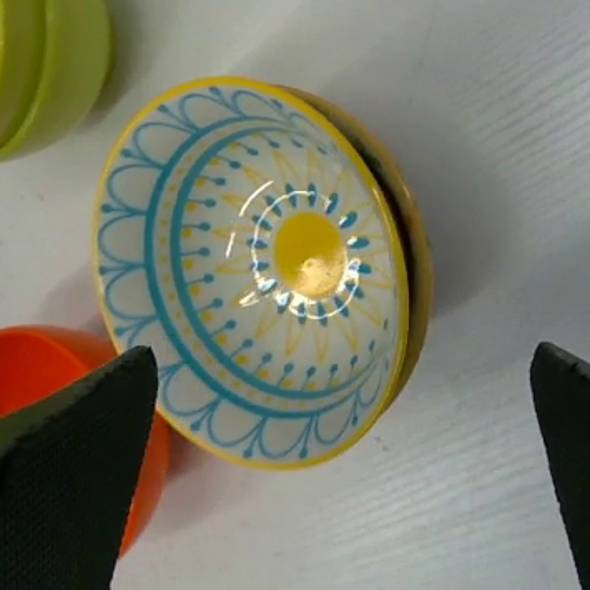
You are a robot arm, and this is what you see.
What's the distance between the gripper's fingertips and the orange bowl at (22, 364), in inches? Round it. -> 8 inches.
